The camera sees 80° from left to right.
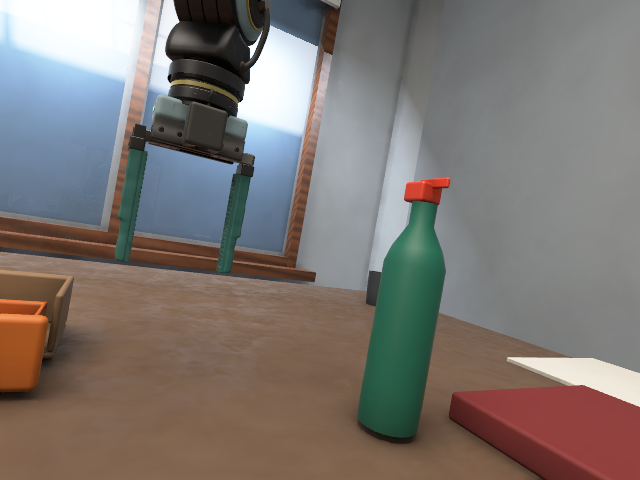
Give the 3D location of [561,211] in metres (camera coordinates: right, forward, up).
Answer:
(0.821, 1.302, 0.097)

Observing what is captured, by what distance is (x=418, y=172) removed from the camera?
1960 millimetres

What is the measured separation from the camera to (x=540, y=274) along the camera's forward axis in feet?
4.372

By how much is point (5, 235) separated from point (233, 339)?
4.354ft

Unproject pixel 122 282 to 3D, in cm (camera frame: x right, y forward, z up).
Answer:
(-39.5, 76.7, -8.5)

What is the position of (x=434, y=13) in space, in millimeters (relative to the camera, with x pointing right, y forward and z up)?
(642, 2148, 1270)

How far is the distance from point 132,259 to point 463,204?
4.650 ft

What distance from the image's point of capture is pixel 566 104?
4.407 ft

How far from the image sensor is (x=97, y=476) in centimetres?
21.6

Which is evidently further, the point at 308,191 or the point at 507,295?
the point at 308,191

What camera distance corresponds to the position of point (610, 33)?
125.1 centimetres

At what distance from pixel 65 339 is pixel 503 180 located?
1.530 m

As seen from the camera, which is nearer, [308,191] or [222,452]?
[222,452]

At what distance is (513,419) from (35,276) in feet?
1.609

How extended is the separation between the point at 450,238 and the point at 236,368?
1466 mm

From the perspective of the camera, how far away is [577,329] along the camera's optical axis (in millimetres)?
1204

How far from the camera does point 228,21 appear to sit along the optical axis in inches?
13.37

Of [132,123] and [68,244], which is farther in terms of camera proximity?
[132,123]

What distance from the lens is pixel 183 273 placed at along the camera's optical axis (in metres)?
1.026

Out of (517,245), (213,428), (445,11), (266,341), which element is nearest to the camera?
(213,428)

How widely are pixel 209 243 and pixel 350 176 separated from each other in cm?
88.1

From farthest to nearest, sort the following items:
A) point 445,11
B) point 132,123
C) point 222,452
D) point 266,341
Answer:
point 445,11 > point 132,123 > point 266,341 > point 222,452

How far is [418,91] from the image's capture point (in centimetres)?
216.7
